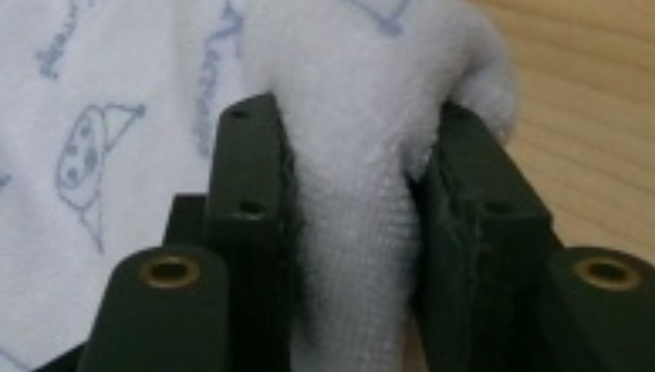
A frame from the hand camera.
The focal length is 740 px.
In camera coordinates, point [221, 282] has a depth of 6.7 centimetres.
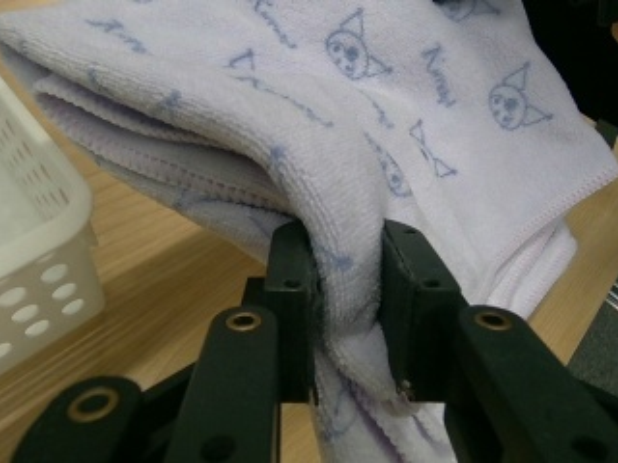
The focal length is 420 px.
In camera coordinates, point [80, 367] has a depth of 18.4 centimetres.
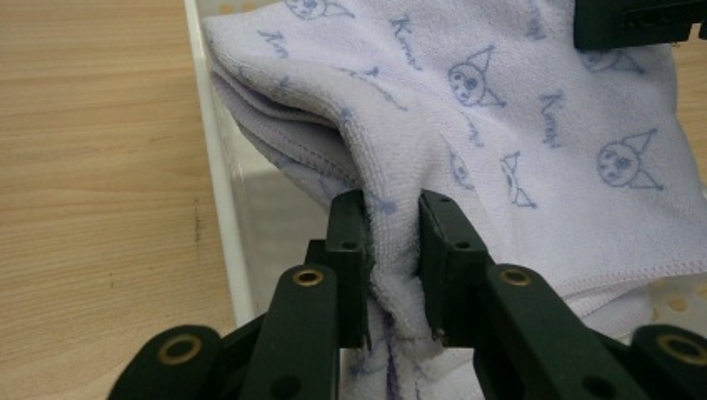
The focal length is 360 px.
In camera coordinates, point [551, 77] has a depth of 16.5 centimetres.
